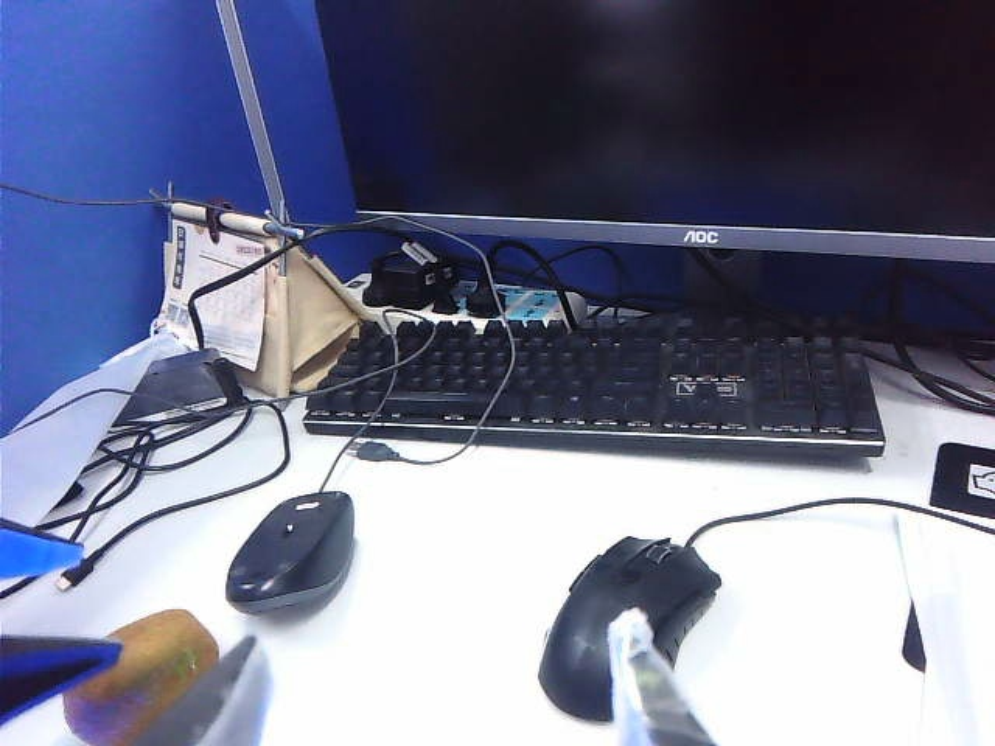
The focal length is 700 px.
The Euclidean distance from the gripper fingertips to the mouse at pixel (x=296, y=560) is 32.6 centimeters.
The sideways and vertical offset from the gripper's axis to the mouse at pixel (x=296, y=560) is 11.3 centimeters left and 21.5 centimeters down.
